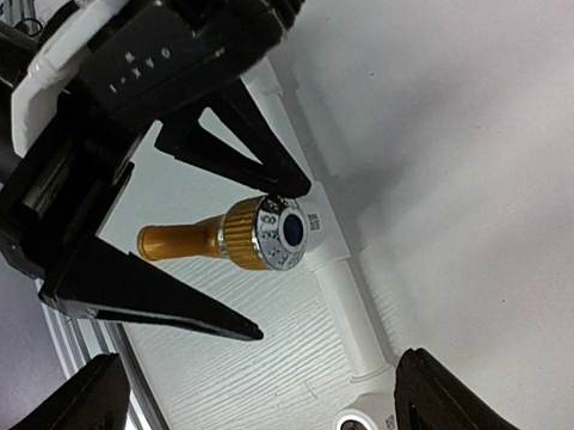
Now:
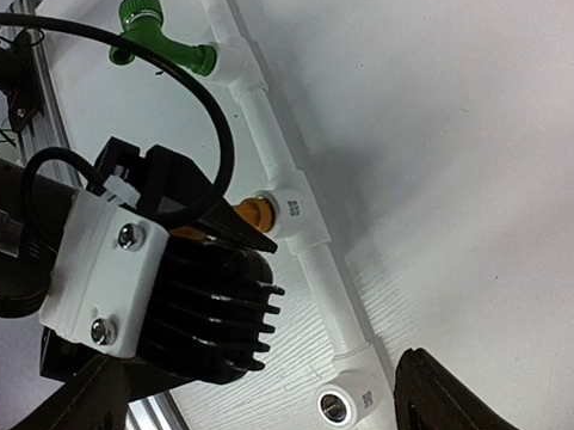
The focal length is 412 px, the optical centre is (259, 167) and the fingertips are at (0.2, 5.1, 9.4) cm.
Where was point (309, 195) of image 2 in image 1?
[328, 208]
